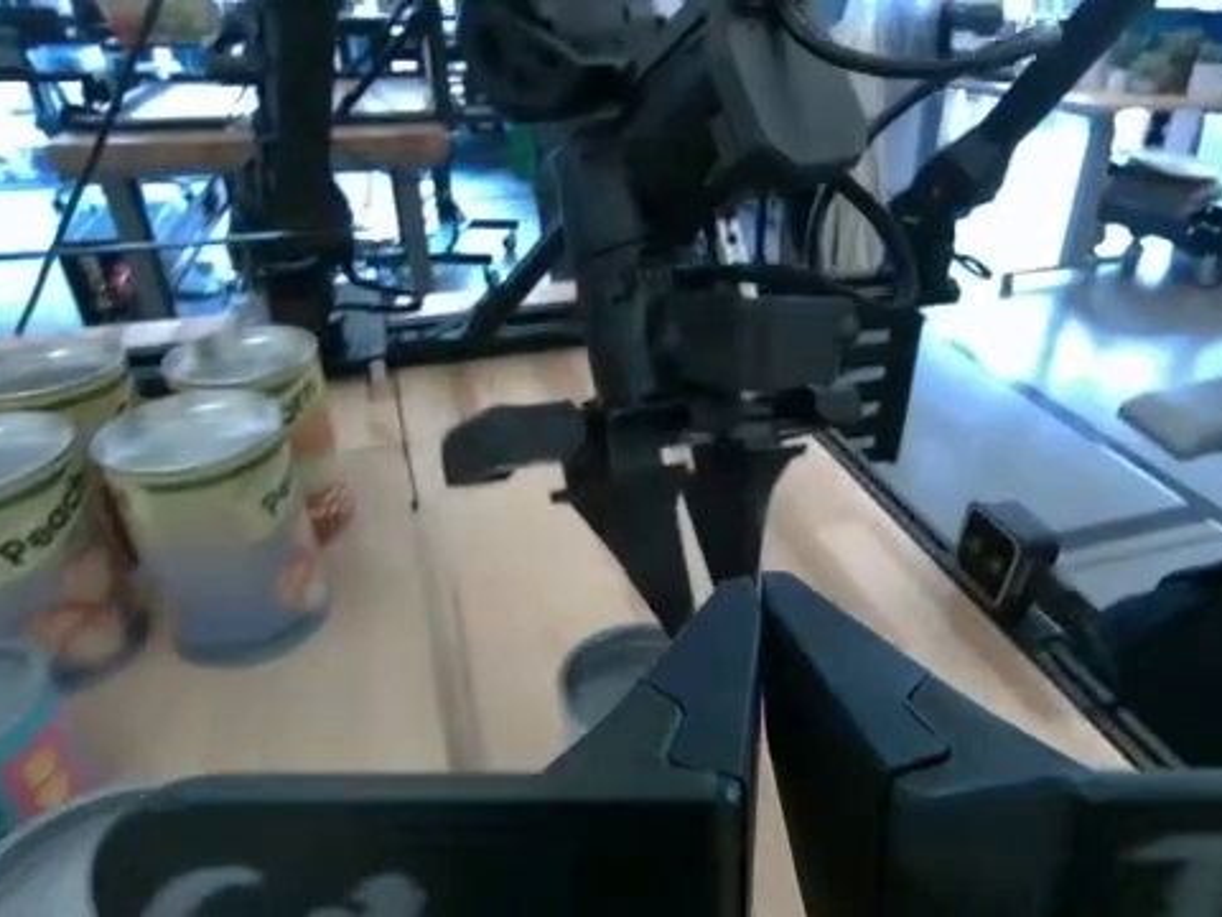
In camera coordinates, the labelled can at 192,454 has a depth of 12.3 in.
